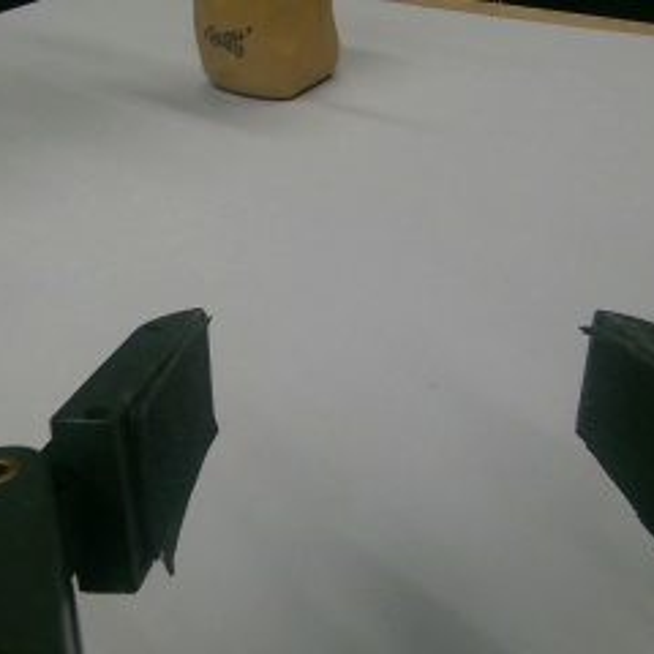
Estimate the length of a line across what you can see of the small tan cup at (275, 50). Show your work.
Physical span ≈ 8.0 cm
Opposite edges: (200, 50), (339, 50)
Span in pixels = 339 − 200 = 139 px
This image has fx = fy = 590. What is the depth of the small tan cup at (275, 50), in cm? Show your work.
Distance from the camera = focal length × physical span ÷ span in pixels = 590 × 8.0 ÷ 139 = 34.0 cm
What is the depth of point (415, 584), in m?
0.13
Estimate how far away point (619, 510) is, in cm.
14.2
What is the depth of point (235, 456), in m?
0.16
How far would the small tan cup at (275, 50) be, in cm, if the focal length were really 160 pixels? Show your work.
Distance from the camera = focal length × physical span ÷ span in pixels = 160 × 8.0 ÷ 139 = 9.2 cm
